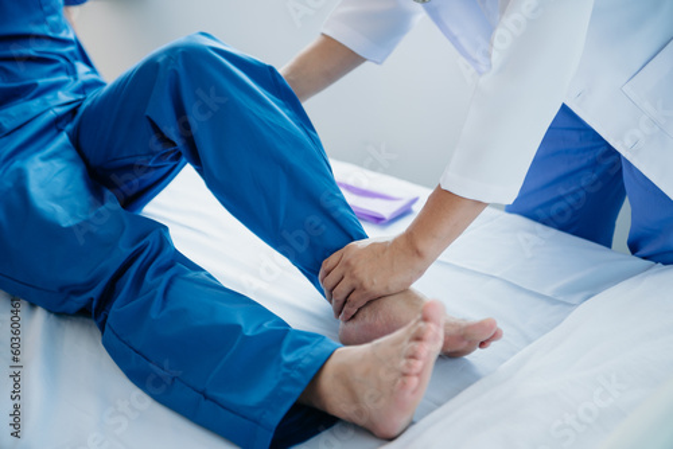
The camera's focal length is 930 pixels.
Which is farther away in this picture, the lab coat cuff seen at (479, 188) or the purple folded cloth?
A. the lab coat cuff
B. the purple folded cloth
B.

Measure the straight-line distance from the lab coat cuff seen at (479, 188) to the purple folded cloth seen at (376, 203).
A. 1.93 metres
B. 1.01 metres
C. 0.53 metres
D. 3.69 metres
C.

